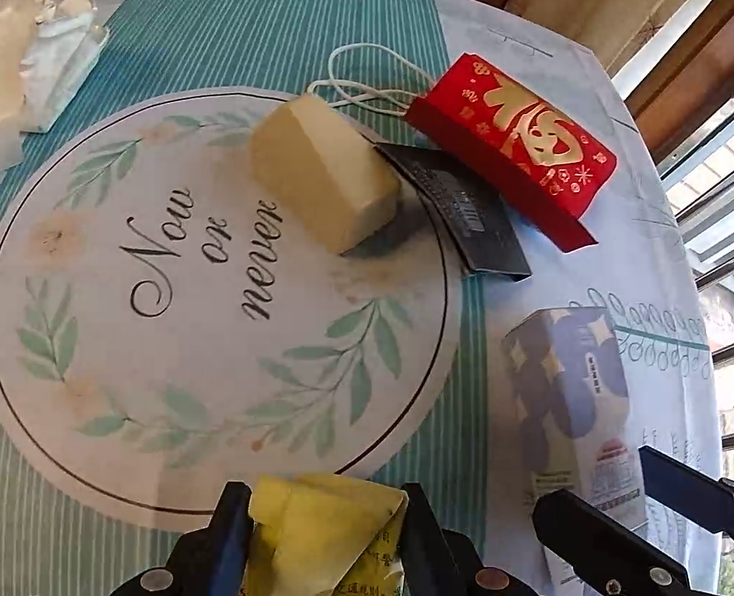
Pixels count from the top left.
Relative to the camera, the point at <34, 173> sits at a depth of 6.0 inches.
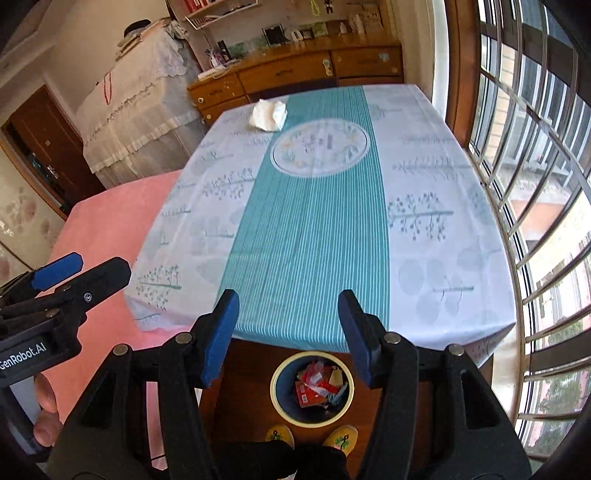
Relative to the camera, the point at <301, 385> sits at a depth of 26.1 inches.
